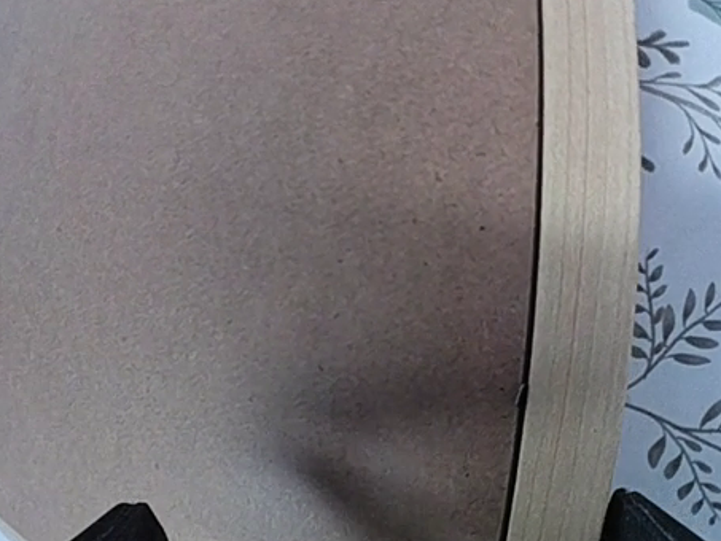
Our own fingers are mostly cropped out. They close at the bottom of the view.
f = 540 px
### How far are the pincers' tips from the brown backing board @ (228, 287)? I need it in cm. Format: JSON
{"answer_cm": 7.1}

